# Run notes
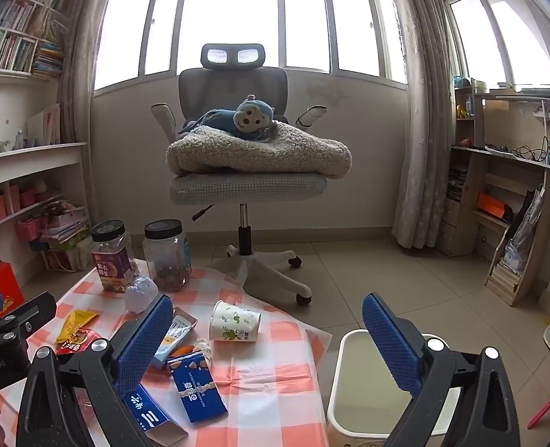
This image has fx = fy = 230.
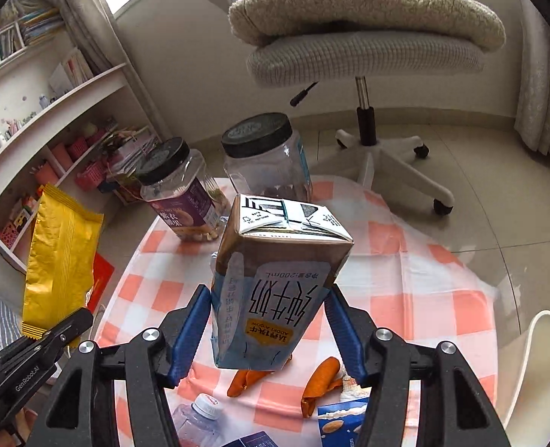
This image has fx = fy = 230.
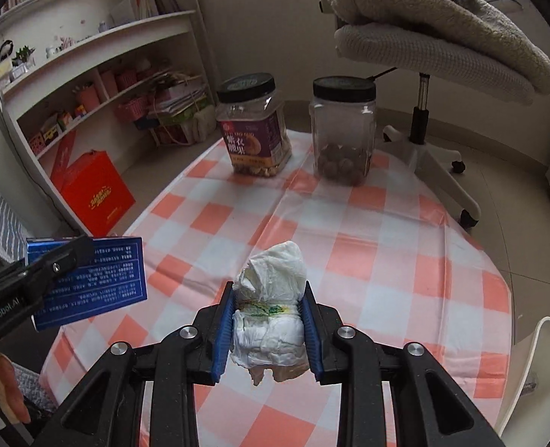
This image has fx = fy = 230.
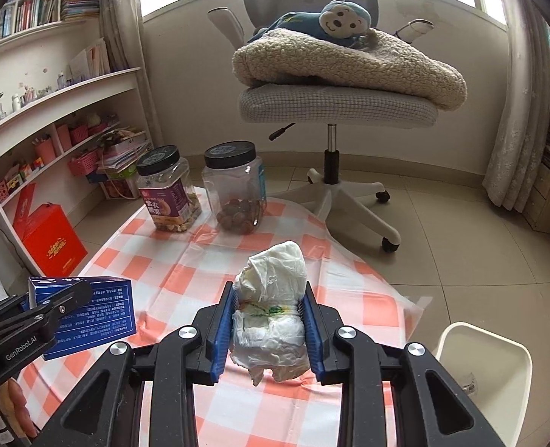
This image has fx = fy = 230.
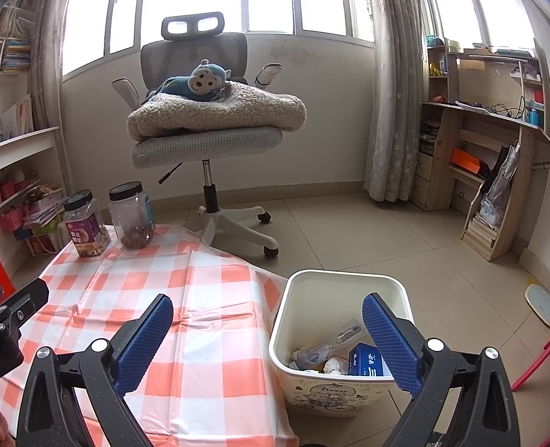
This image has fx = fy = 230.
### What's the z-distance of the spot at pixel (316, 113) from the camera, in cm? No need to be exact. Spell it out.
one hundred thirty-three centimetres

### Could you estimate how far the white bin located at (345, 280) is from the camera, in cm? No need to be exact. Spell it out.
forty-four centimetres

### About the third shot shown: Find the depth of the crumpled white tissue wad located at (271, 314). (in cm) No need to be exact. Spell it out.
ten centimetres

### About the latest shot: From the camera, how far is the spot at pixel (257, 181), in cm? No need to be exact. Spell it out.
one hundred forty-six centimetres

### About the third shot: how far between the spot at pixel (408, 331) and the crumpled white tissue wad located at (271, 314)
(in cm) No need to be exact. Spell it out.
nineteen centimetres

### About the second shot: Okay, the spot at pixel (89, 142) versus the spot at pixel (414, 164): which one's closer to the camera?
the spot at pixel (414, 164)

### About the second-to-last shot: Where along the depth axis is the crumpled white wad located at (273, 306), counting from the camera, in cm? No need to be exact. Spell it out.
ten centimetres

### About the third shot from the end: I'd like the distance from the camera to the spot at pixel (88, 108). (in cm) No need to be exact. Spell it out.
seventy-six centimetres

